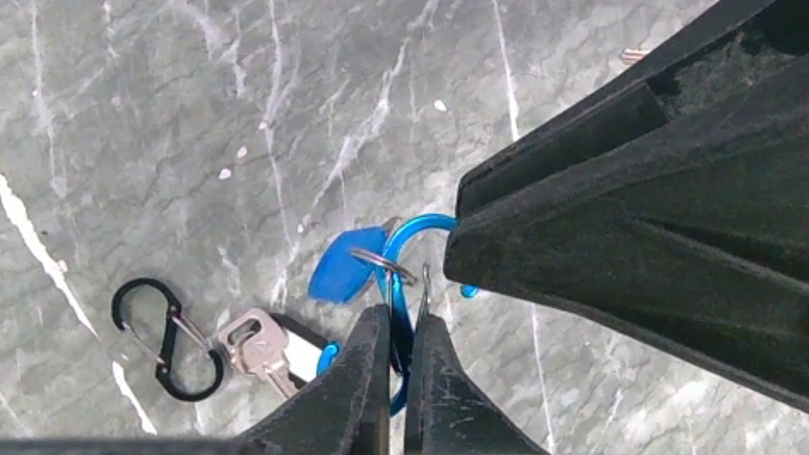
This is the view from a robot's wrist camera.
To centre the black carabiner by extending the frame, which side should I extend, right or left?
(a) left
(b) right
a
Is it true that the silver key near (255, 342) is anywhere but the left half of the image?
(a) no
(b) yes
a
